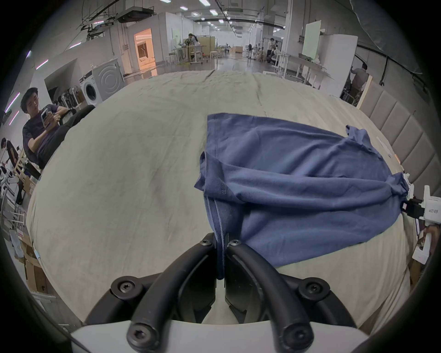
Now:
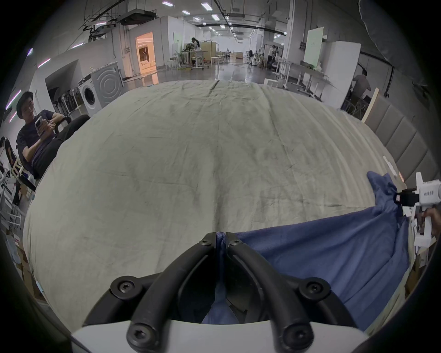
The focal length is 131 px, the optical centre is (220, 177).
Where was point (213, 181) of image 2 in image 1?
[202, 132]
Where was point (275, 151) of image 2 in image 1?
[256, 114]
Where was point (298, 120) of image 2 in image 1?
[283, 97]
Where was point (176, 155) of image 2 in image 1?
[173, 119]
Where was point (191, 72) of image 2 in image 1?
[190, 67]
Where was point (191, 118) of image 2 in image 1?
[187, 96]
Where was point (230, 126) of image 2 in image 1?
[220, 99]
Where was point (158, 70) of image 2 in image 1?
[157, 66]
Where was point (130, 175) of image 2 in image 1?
[136, 134]
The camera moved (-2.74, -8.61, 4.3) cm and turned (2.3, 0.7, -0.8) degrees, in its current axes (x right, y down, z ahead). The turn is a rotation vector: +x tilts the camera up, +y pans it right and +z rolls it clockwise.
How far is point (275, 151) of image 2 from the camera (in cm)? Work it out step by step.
Same point in image 1: (256, 114)
Lens distortion: too large to triangulate
Depth by eye ≈ 25.5 cm
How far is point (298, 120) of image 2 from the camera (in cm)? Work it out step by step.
Same point in image 1: (283, 97)
Lens distortion: too large to triangulate
Depth by eye ≈ 36.0 cm
